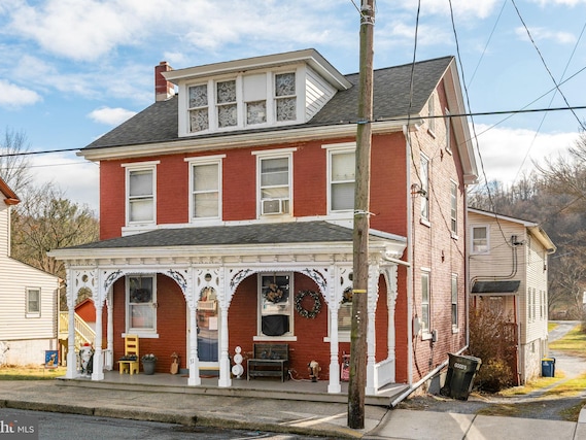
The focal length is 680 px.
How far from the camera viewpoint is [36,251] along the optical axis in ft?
141

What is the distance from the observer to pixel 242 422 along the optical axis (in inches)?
492

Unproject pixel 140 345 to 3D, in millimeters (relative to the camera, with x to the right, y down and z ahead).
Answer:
(-4143, 3415, 18585)

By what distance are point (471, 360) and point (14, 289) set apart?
18037 mm

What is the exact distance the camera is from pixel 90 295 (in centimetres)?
4811

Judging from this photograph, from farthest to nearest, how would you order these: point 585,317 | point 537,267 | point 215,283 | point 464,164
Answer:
point 585,317 → point 537,267 → point 464,164 → point 215,283

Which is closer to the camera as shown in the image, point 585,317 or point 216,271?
point 216,271

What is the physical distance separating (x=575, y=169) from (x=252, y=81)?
25178 millimetres

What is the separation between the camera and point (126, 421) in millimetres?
13111

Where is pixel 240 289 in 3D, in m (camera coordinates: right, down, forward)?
(-1.36, 1.78, 17.63)

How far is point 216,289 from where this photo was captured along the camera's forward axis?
51.2 ft

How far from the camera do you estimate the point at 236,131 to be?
18.1 metres

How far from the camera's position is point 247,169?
17944 millimetres

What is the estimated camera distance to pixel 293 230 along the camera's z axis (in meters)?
16.1

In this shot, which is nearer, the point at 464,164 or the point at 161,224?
the point at 161,224

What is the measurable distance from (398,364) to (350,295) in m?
1.98

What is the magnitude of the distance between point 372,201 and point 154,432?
25.0 ft

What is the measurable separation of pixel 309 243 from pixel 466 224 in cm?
1093

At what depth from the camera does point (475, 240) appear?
30.2 metres

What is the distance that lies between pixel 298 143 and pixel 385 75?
176 inches

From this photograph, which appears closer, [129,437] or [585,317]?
[129,437]

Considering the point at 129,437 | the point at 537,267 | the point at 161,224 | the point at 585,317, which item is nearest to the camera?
the point at 129,437

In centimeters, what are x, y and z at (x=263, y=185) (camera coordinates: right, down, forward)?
(-78, -89, 1780)
